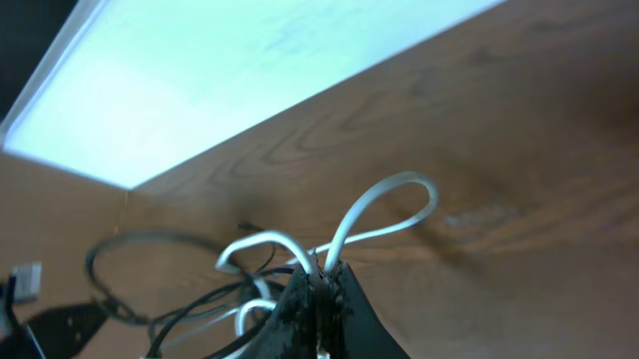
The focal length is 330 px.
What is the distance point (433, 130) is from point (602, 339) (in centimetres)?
28.5

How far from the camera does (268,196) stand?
63.5 cm

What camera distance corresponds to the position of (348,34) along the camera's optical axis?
0.52m

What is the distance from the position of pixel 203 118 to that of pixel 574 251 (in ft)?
2.28

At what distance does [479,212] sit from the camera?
37.9cm

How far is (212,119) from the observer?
28.99 inches

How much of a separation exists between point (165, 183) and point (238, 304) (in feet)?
1.74

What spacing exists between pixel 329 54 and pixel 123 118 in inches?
20.31

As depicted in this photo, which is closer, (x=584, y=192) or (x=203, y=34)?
(x=584, y=192)

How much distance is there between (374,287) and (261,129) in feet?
1.47

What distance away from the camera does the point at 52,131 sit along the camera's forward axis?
32.05 inches

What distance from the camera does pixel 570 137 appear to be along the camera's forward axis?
13.66 inches

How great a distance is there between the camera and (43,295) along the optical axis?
2.958 feet

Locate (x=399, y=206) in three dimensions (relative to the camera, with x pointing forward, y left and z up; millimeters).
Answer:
(449, -115, -40)

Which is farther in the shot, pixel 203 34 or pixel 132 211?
pixel 132 211

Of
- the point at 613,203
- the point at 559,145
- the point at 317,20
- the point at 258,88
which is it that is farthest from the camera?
the point at 258,88

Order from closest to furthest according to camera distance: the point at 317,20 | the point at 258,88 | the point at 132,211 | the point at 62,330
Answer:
1. the point at 62,330
2. the point at 317,20
3. the point at 258,88
4. the point at 132,211

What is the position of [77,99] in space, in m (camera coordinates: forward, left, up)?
(0.696, 0.519, 0.172)

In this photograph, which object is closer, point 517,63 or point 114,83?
point 517,63

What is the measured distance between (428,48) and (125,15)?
481 mm

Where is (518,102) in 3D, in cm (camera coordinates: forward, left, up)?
(39.6, -24.9, 9.4)

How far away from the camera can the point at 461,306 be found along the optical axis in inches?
14.03

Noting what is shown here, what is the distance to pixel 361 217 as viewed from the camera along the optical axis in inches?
18.92
